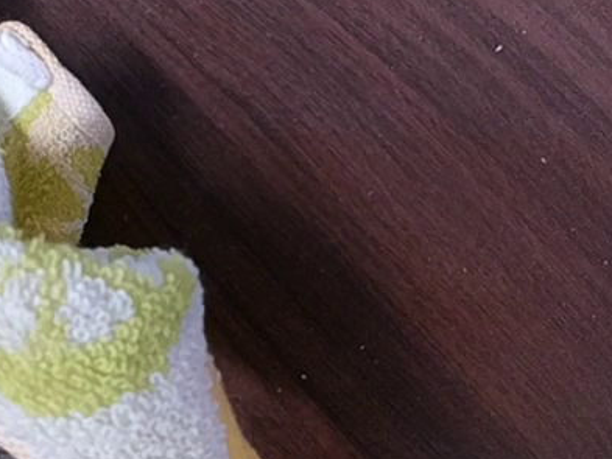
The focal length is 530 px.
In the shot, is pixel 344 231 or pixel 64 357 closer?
pixel 64 357

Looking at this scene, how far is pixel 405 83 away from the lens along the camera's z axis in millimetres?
148

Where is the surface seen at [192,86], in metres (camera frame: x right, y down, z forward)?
(-0.031, -0.040, 0.142)

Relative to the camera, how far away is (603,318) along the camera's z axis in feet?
0.460

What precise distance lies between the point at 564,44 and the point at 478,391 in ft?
0.377

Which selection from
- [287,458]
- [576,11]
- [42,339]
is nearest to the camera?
[42,339]

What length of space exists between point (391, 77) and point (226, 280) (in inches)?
2.93

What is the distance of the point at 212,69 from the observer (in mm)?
144

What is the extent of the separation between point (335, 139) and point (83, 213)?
2.72 inches

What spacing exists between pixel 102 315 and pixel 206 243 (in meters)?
0.071

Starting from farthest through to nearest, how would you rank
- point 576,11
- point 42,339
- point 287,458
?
point 576,11 → point 287,458 → point 42,339

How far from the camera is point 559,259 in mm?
142

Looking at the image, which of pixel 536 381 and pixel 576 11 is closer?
pixel 536 381

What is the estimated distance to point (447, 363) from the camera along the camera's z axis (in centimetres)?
13.4

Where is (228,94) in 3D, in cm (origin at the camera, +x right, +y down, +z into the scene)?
(-2.1, -3.8, 14.3)

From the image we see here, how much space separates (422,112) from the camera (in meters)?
0.146

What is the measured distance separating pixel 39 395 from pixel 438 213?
0.111 m

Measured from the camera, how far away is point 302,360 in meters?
0.131

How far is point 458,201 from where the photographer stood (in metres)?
0.142

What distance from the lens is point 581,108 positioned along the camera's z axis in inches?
5.99

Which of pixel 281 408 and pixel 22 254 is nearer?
pixel 22 254

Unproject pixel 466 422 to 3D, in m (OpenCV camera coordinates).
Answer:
(0.044, 0.051, 0.132)

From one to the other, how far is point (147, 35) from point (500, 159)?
0.360ft
